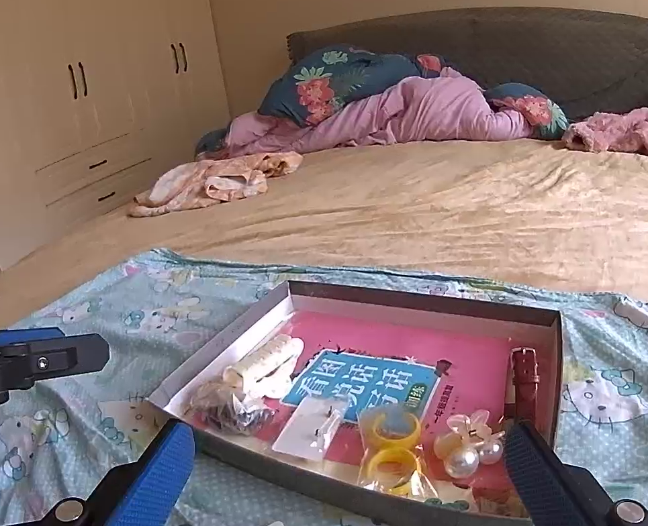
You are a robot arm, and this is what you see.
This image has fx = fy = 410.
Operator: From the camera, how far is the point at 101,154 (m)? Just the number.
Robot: 2.133
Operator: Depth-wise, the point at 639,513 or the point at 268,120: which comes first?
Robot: point at 639,513
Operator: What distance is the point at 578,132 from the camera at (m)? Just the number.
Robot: 1.112
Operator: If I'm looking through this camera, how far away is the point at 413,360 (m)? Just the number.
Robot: 0.357
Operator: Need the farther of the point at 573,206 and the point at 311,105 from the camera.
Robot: point at 311,105
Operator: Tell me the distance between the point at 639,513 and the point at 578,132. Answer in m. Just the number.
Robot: 1.388
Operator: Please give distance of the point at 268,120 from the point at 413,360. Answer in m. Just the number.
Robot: 1.333
